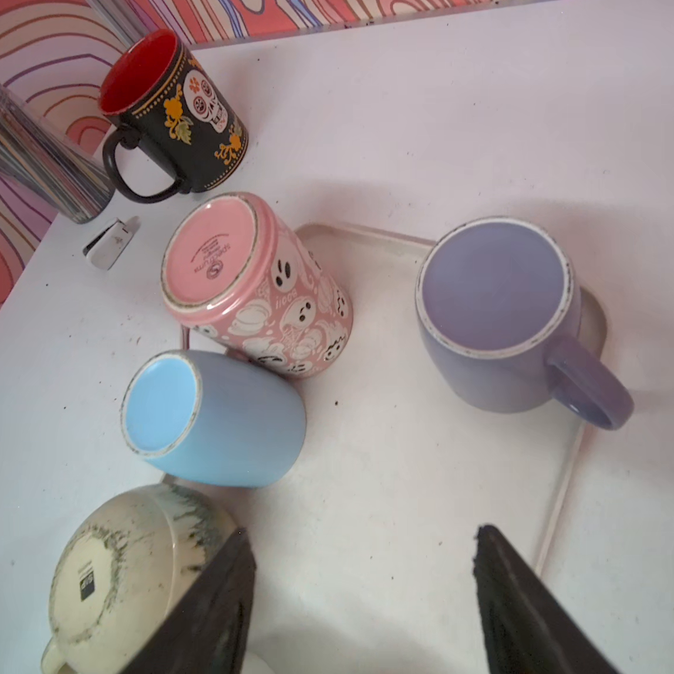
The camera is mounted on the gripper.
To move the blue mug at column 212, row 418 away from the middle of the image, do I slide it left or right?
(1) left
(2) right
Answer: 1
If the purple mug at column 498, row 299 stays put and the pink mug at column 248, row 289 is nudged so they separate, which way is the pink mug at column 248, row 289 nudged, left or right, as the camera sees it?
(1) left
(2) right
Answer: 1
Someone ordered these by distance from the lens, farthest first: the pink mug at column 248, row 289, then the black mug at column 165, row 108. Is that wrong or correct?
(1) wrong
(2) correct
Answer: 1
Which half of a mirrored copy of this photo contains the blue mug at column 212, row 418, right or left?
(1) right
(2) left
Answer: 1
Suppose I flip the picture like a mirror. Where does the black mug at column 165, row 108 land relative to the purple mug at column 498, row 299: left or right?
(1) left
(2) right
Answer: 2
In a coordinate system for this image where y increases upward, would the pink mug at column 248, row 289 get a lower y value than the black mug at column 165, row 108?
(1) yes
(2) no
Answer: 1
